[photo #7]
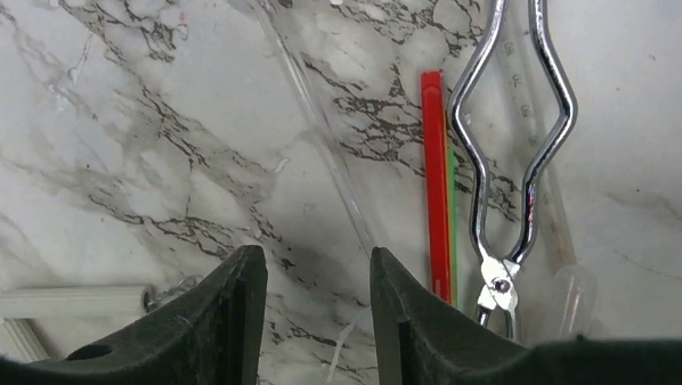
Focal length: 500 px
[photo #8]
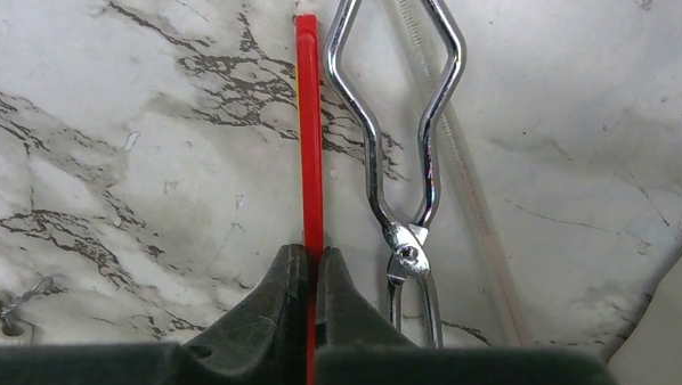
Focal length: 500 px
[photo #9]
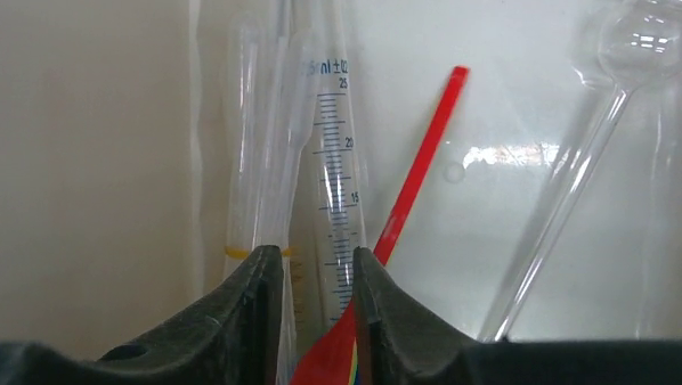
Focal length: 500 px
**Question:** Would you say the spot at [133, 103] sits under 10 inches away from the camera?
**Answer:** yes

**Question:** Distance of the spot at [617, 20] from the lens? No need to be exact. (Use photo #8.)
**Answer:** about 5 inches

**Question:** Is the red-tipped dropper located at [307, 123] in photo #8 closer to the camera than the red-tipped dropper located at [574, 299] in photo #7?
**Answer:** yes

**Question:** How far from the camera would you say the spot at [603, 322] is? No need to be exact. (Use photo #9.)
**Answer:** about 8 inches

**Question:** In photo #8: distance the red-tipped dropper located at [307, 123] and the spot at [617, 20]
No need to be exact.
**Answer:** about 4 inches

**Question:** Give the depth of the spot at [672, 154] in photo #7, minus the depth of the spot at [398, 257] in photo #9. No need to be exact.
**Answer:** -2 inches

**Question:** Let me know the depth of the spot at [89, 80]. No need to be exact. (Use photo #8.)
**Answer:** about 5 inches

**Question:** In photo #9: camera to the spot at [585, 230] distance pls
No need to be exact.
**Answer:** about 8 inches

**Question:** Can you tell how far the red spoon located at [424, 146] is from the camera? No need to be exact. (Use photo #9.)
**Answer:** about 8 inches

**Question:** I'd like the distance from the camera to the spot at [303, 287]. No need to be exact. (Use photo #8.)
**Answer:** about 4 inches

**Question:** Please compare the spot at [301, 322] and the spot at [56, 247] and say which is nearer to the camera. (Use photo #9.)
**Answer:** the spot at [56, 247]

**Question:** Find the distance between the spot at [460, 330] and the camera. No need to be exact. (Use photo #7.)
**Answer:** about 3 inches

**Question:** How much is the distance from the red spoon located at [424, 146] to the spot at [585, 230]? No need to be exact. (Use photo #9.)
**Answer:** about 3 inches

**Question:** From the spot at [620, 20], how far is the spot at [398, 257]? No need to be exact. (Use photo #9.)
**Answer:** about 5 inches

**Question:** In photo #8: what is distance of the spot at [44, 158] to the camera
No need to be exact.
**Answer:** about 6 inches

